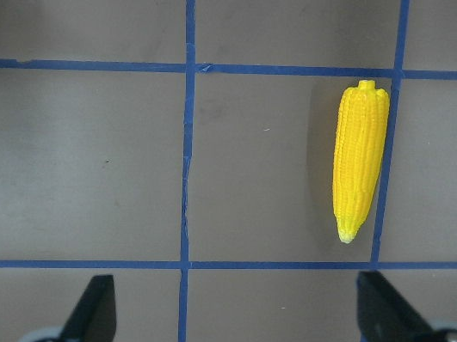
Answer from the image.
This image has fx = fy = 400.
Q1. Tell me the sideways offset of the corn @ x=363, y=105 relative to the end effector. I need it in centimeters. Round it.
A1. 15 cm right.

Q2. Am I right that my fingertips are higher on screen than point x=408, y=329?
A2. Yes.

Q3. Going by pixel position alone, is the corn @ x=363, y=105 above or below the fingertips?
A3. In the image, the corn @ x=363, y=105 is above the fingertips.

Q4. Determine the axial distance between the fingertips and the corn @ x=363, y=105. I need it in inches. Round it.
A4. Still 10 in.

